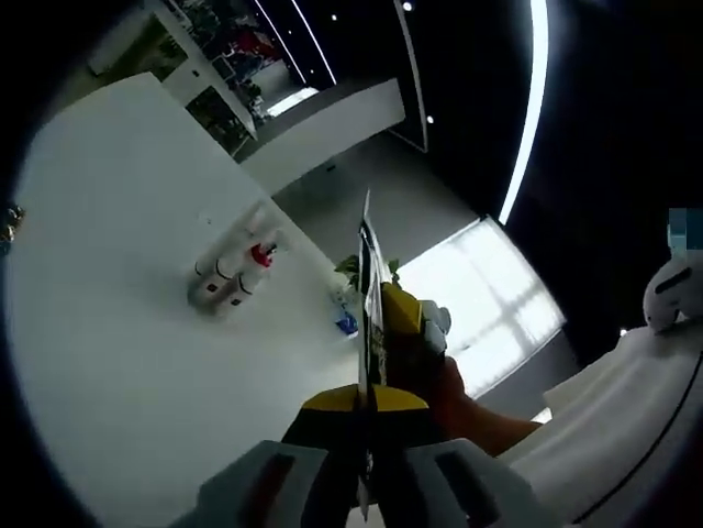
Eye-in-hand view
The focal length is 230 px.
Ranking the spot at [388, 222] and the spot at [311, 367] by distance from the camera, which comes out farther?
the spot at [388, 222]
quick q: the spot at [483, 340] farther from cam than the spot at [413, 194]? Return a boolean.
false
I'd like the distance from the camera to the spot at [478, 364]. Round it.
2.1 m
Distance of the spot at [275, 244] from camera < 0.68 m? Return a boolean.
true
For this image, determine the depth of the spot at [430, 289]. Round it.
2.5 m
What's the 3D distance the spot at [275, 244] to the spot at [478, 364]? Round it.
2.4 m
